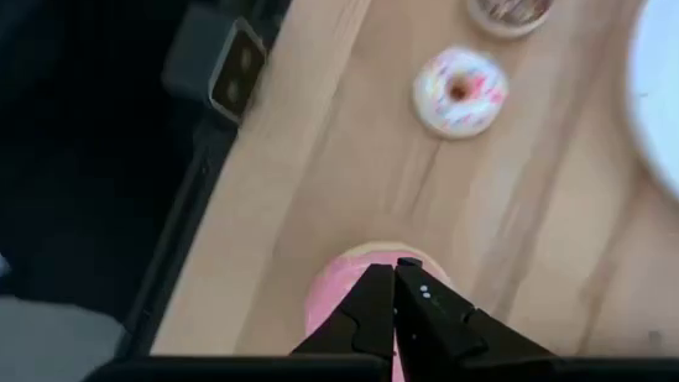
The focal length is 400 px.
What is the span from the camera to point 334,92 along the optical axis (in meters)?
0.232

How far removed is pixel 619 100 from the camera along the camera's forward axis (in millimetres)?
222

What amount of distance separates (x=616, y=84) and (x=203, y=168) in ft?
0.787

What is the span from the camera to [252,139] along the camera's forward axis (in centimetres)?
23.2

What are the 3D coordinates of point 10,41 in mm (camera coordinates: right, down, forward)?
(-316, -144, 397)

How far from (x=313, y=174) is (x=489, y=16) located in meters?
0.130

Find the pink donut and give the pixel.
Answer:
(341, 296)

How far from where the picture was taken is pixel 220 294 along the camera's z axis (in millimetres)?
226

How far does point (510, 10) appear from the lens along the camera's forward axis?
0.709ft

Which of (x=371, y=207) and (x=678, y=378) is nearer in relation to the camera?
(x=678, y=378)

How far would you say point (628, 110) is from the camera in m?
0.215

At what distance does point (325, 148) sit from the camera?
0.229 m

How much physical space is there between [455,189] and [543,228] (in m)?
0.053

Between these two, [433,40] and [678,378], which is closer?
[678,378]

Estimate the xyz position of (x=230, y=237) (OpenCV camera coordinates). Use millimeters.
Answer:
(-62, 27, 229)

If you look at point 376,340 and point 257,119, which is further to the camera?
point 257,119

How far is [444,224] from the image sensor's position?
0.222 m

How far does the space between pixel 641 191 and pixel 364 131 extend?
0.159 metres
